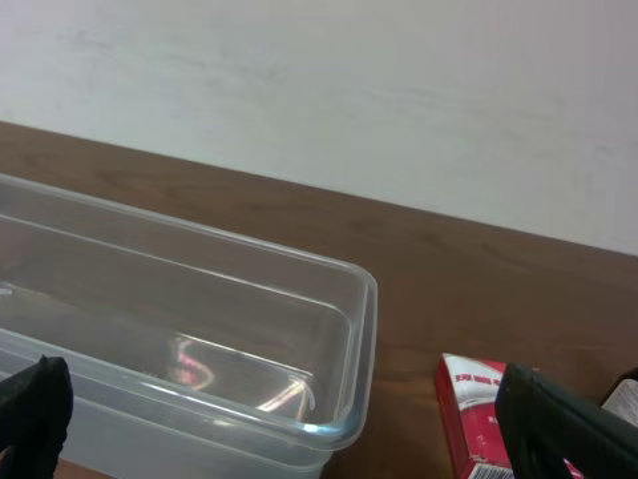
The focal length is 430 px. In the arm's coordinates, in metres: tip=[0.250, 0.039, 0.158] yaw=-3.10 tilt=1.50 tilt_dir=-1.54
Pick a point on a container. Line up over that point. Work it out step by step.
Container: at (209, 325)
Where the gripper would land: below the image
Offset right in the image ~ -0.046 m
Offset up in the image ~ 0.200 m
Image right, in the arm's axes = (cos(yaw), sin(yaw)) = (cos(-3.10), sin(-3.10)) = (-0.999, -0.042)
Image up, in the arm's axes = (-sin(yaw), cos(yaw)) = (0.042, -0.999)
Move = offset right * image right + offset up * image up = -0.046 * (-0.999, -0.042) + 0.200 * (0.042, -0.999) = (0.054, -0.198) m
Goal = tip + move = (0.250, 0.039) + (0.054, -0.198) = (0.304, -0.159) m
Length of the move = sqrt(0.054**2 + (-0.198)**2) = 0.205 m
Lined up to begin with (within 0.02 m)? 0.205 >= 0.02, so no
